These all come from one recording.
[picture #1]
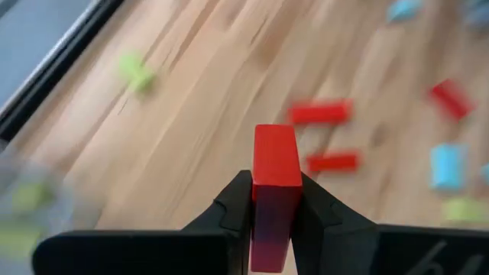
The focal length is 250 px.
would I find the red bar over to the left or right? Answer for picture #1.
right

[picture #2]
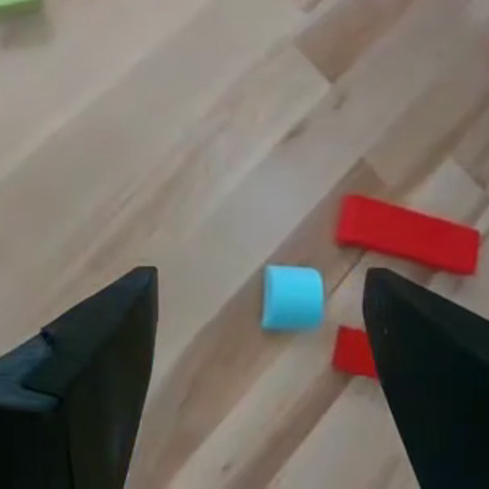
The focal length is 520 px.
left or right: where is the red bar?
right

